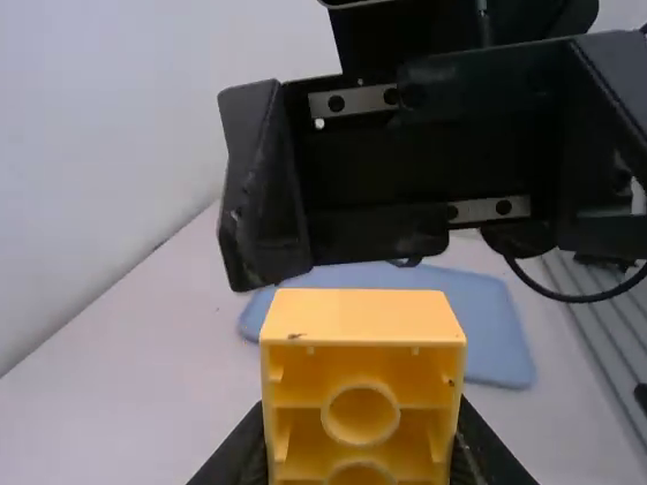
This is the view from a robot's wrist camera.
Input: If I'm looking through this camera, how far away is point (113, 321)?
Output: ~0.585 m
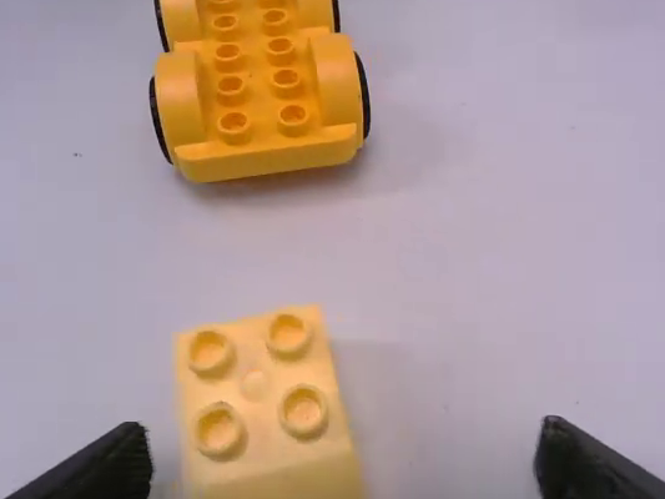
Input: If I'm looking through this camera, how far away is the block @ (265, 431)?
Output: ~0.089 m
